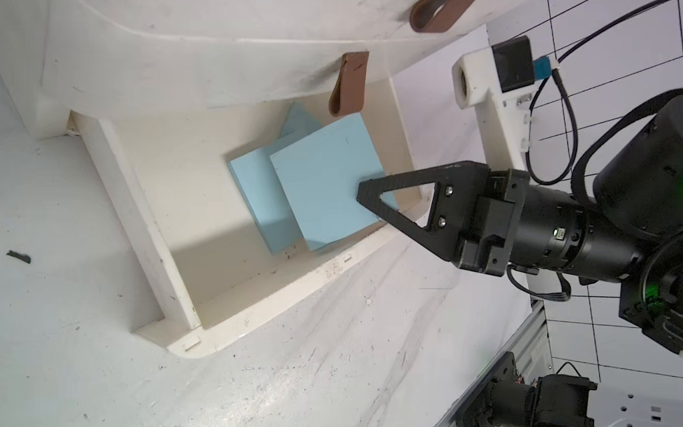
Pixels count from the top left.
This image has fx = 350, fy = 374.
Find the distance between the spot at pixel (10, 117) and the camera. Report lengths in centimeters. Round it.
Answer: Depth: 20cm.
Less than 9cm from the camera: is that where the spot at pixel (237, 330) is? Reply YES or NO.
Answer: NO.
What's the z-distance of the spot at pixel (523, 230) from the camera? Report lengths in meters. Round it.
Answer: 0.22m.
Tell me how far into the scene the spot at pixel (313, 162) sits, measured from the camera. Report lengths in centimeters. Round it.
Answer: The depth is 25cm.
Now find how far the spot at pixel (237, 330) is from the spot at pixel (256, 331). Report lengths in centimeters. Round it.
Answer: They're about 9cm apart.
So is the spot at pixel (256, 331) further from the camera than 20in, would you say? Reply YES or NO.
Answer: NO.
